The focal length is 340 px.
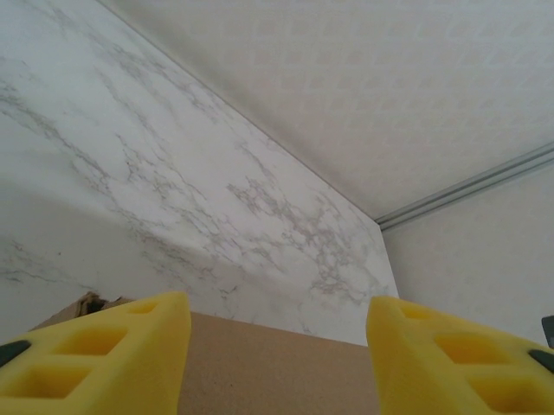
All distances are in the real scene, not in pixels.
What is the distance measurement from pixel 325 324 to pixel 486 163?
580mm

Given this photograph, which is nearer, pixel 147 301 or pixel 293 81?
pixel 147 301

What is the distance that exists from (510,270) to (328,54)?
1.975ft

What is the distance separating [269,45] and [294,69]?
0.059 m

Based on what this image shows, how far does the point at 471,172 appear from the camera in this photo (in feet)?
2.670

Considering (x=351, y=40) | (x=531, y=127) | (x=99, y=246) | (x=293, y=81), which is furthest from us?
(x=531, y=127)

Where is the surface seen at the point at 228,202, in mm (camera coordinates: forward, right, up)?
(443, -62, 4)

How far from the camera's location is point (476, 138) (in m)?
0.710

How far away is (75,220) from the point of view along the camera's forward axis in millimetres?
275

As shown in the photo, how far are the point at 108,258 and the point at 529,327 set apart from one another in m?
0.775

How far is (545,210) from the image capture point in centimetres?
72.5

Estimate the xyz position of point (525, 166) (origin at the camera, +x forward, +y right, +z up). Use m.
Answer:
(0.766, 0.569, 0.091)

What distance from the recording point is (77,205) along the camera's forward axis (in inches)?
11.07

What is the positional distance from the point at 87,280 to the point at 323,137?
1.691 ft

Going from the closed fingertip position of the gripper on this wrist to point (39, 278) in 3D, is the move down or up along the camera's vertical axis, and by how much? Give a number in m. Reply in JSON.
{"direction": "down", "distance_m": 0.022}

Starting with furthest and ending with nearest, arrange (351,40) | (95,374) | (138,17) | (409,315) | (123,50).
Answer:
(351,40) → (138,17) → (123,50) → (409,315) → (95,374)

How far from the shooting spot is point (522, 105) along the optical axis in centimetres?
63.8

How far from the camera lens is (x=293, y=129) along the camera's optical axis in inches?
25.60

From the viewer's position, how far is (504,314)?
0.701m

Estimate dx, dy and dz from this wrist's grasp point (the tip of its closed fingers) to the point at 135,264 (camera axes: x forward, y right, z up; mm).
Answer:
(205, -126, -22)

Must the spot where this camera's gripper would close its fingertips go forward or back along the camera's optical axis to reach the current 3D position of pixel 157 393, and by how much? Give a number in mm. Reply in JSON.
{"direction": "back", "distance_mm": 21}

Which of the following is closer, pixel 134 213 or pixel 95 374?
pixel 95 374

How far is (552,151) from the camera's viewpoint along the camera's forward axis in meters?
0.738

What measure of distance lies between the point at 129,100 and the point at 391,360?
0.391 meters

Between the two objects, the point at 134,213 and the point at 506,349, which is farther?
the point at 134,213

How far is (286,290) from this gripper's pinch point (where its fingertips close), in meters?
0.378

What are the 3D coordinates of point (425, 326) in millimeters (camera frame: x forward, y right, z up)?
(72, 32, -26)
